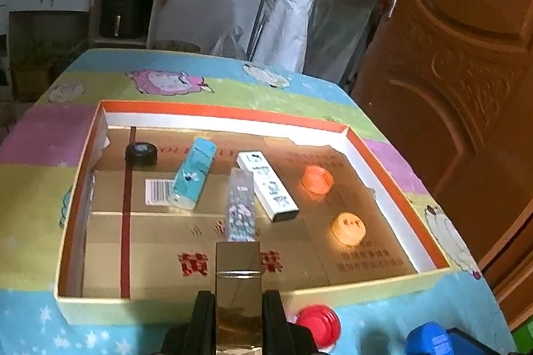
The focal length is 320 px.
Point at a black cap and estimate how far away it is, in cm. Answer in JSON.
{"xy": [141, 154], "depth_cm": 26.6}
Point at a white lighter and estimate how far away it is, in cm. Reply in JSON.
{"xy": [268, 186], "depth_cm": 27.2}
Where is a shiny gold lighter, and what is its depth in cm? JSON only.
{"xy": [239, 302], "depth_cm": 11.7}
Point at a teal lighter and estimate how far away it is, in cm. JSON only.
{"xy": [195, 173], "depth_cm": 25.9}
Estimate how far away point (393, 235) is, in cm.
29.3
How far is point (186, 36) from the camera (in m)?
1.80
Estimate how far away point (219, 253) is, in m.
0.12
